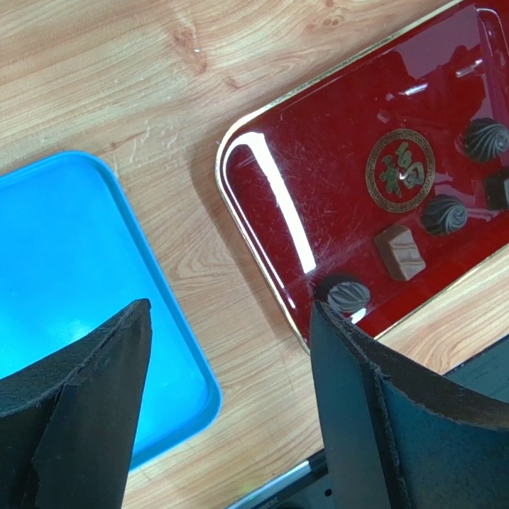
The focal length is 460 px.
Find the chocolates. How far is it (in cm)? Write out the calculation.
Location: (445, 215)
Edge pixels: (436, 197), (452, 232)
Size in pixels = sqrt((452 - 436)^2 + (232 - 197)^2) = 38 px
Actual size ≈ 2.6 cm
Depth = focal length * actual size / size in pixels = 460 * 2.6 / 38 = 31.5 cm
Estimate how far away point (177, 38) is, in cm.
25.2
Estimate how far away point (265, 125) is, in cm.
27.4
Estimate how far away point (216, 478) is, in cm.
31.4
